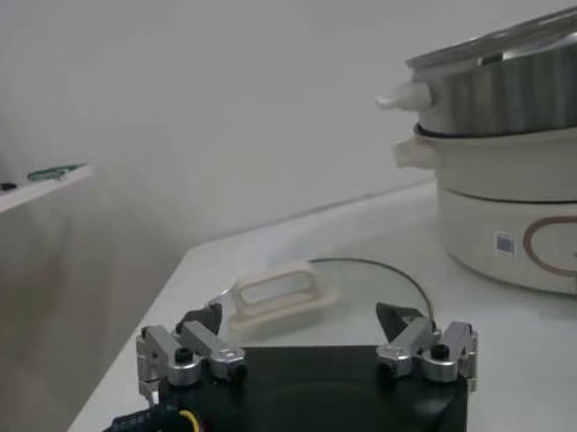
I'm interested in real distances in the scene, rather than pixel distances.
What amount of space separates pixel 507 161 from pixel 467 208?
6.5cm

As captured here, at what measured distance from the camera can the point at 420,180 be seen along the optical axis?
713 millimetres

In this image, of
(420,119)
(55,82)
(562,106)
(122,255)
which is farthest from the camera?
(122,255)

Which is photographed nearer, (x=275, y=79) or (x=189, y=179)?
(x=275, y=79)

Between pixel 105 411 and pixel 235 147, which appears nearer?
pixel 105 411

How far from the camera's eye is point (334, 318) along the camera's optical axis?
396 mm

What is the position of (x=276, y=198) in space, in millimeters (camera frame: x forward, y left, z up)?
(738, 23, 32)

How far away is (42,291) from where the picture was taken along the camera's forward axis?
0.82 m

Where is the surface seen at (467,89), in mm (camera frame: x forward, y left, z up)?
(319, -144, 102)

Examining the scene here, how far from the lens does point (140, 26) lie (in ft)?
2.15

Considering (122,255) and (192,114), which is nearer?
(192,114)

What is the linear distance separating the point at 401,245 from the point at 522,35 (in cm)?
28.7

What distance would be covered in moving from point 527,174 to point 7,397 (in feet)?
3.87

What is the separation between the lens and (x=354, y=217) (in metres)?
0.66

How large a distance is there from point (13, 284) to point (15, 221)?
153mm

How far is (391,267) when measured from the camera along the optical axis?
1.525 ft

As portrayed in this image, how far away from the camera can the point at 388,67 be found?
0.66 metres

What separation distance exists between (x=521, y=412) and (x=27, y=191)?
0.56m

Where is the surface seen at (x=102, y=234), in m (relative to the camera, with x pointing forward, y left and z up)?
(0.777, 0.380, -0.037)

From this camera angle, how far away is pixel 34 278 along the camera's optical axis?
0.82 m

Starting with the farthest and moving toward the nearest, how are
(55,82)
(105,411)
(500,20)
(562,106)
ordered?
(55,82) > (500,20) > (105,411) > (562,106)

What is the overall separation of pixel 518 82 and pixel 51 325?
96.7cm

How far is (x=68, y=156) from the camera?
2.403ft
